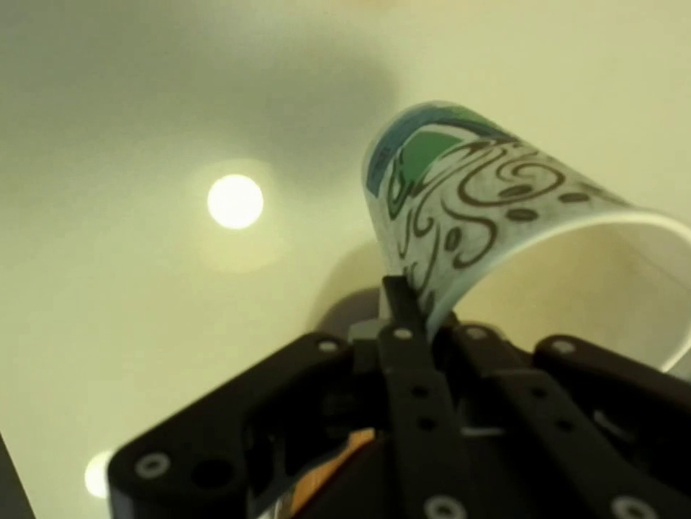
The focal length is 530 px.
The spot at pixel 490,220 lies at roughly 14.2 centimeters from the camera.
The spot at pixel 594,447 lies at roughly 8.5 centimeters from the camera.
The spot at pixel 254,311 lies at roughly 40.1 centimeters from the camera.
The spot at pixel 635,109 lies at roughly 37.1 centimeters from the camera.
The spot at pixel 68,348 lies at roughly 37.4 centimeters from the camera.
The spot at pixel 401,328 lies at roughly 13.3 centimeters from the camera.
